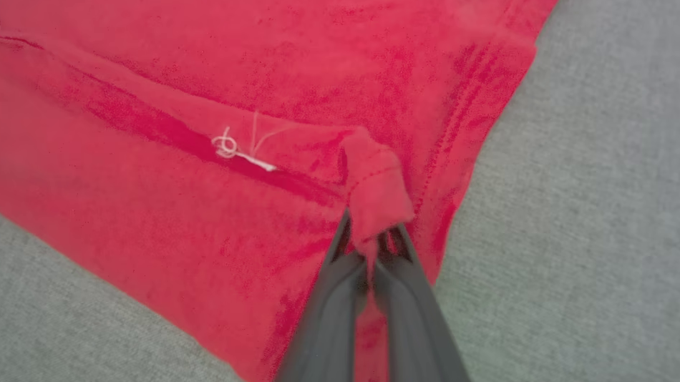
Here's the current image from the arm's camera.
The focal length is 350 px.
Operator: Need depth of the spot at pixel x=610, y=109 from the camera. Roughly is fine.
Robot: 14 cm.
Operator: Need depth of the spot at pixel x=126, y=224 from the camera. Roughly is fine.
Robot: 15 cm.
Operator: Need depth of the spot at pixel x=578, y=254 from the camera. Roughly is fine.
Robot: 13 cm.
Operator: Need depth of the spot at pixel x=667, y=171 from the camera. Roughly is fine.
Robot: 13 cm.
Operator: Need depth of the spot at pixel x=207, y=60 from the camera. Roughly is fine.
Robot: 16 cm.
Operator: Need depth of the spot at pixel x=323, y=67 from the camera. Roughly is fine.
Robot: 16 cm.
